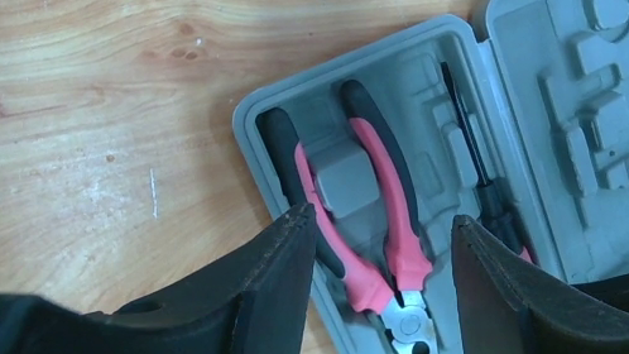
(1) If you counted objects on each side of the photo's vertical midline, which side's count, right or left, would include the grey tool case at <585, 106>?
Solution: right
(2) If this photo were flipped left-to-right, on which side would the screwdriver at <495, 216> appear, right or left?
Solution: left
